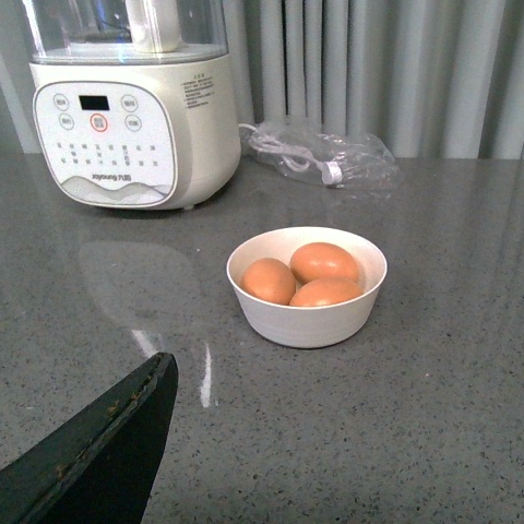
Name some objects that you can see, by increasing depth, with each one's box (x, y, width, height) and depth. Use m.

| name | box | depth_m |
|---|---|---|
| white bowl | [226, 227, 162, 121] | 0.290 |
| brown egg | [289, 277, 73, 30] | 0.297 |
| brown egg | [240, 258, 56, 48] | 0.315 |
| brown egg | [289, 242, 70, 42] | 0.345 |
| white kitchen appliance | [23, 0, 217, 210] | 0.426 |
| white power cable | [239, 123, 104, 63] | 0.651 |
| clear plastic bag | [240, 117, 162, 73] | 0.656 |

